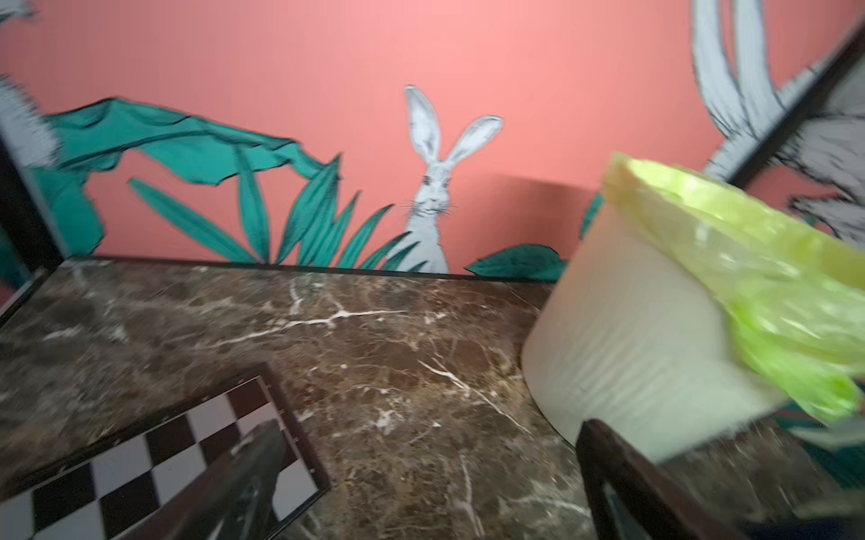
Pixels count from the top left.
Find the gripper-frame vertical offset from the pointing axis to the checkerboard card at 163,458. down: 16.5 cm
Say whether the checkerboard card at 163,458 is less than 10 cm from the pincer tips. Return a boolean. false
